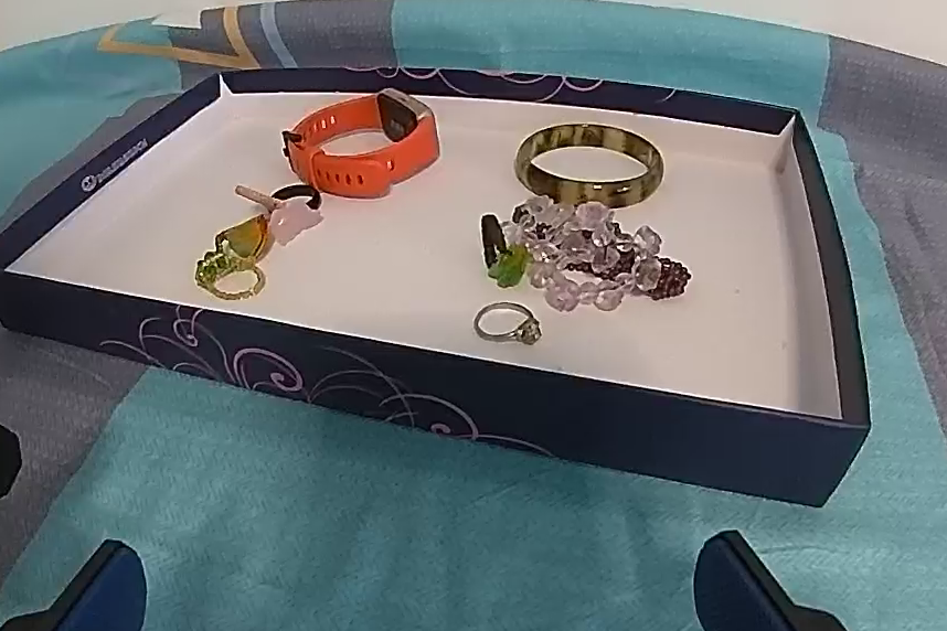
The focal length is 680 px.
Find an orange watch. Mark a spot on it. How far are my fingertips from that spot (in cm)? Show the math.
Where the fingertips would meet: at (421, 543), depth ≈ 12.9 cm
Orange watch: at (364, 173), depth ≈ 26.1 cm
Forward = object depth − fingertip depth = 26.1 − 12.9 = 13.2 cm
Right of the fingertips ≈ -2.1 cm
Down from the fingertips ≈ -10.9 cm
Total distance = √(forward² + right² + down²) = √(13.2² + (-2.1)² + (-10.9)²) = 17.2 cm
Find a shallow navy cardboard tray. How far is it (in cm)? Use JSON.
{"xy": [573, 418], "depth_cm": 15.7}
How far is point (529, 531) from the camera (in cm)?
15.6
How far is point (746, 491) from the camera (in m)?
0.153
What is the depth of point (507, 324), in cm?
20.8
